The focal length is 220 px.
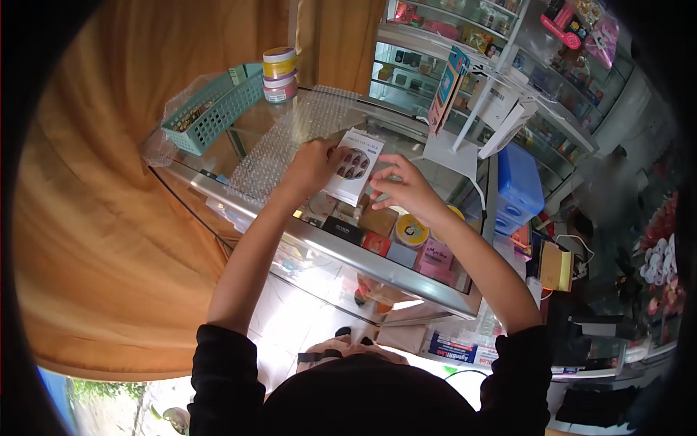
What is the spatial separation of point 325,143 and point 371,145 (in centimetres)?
8.6

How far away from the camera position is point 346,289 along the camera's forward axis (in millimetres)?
1318

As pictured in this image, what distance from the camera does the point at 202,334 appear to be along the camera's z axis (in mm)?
220

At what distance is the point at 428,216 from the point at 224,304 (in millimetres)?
286

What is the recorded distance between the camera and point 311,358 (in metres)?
0.43

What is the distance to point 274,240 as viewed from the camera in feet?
0.89

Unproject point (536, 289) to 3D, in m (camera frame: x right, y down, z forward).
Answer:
(0.545, 0.161, 0.482)

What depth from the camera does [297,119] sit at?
1.394ft

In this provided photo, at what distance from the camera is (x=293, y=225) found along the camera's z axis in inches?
13.61

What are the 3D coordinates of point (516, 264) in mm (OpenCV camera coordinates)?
(462, 82, 501)

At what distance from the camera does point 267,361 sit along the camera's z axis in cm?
111.7

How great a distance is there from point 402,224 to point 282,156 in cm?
31.0

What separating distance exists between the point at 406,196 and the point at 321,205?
32.9 cm

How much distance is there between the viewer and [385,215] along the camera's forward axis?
0.55 metres

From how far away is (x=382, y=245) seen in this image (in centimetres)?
50.7

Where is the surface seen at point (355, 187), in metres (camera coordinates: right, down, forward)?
(0.003, -0.074, 0.333)

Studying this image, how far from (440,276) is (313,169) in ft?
1.07

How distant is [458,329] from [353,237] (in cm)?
32.2
